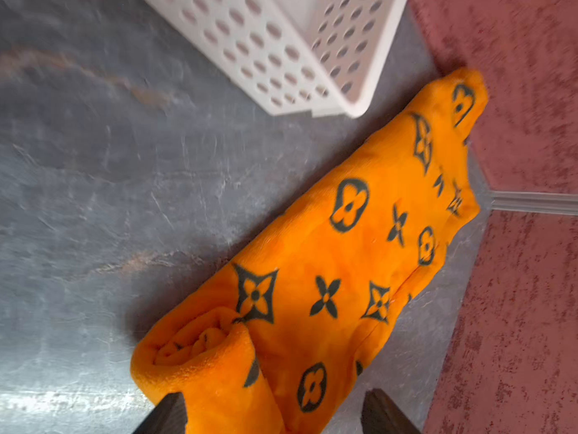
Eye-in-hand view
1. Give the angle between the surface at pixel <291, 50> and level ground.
87°
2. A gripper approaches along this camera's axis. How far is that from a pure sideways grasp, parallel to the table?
48°
